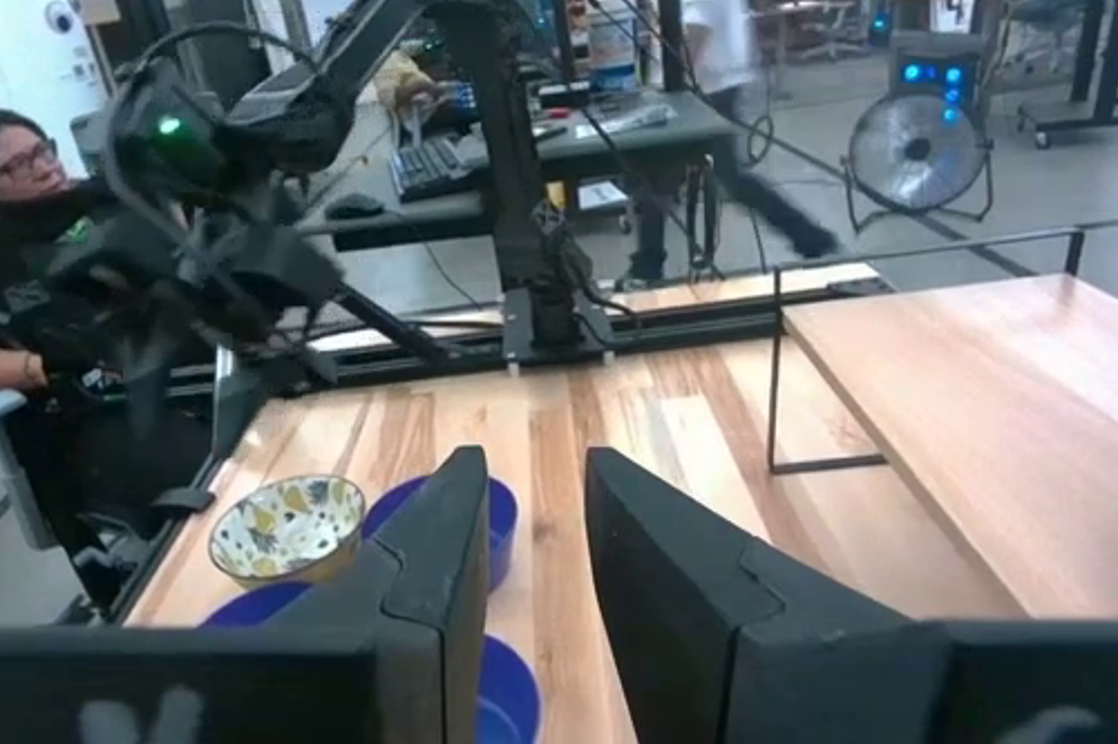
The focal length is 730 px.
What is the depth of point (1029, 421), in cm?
36.1
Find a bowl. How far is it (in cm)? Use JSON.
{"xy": [287, 535], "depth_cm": 58.4}
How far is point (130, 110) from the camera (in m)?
0.43
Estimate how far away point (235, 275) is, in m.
0.44
